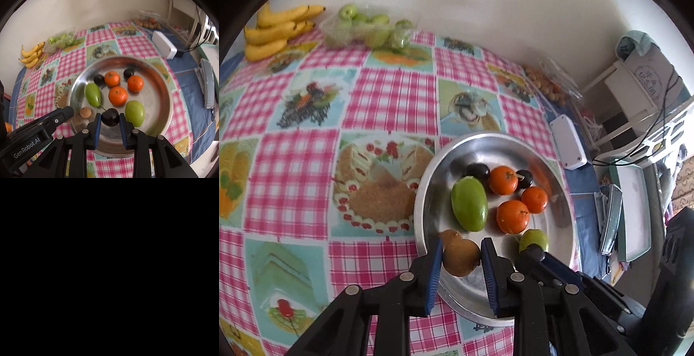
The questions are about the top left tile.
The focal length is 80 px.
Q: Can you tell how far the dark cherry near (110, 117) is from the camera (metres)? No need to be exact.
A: Approximately 0.11 metres
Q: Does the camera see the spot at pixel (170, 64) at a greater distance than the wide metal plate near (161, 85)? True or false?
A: True
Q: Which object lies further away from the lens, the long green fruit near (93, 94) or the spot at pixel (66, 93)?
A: The spot at pixel (66, 93)
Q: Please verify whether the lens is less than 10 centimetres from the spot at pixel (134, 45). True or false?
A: False
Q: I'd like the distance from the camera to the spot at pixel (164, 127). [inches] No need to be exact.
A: Approximately 5 inches
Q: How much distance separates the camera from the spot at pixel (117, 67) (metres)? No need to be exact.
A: Approximately 0.21 metres
